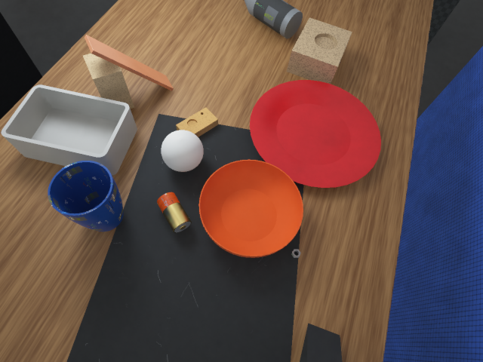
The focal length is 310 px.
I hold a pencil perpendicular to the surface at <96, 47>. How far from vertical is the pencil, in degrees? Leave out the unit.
48

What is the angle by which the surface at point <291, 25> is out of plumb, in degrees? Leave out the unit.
1

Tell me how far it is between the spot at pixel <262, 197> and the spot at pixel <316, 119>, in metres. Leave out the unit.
0.221

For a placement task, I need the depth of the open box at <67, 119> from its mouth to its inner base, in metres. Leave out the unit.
0.056

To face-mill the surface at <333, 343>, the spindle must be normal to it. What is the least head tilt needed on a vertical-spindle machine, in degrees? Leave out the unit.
38

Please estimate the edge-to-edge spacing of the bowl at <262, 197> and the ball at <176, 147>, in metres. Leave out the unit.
0.038

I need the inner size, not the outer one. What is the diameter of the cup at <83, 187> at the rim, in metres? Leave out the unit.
0.079

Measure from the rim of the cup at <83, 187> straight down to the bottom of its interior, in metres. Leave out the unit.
0.107

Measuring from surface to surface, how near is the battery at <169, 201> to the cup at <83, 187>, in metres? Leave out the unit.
0.054

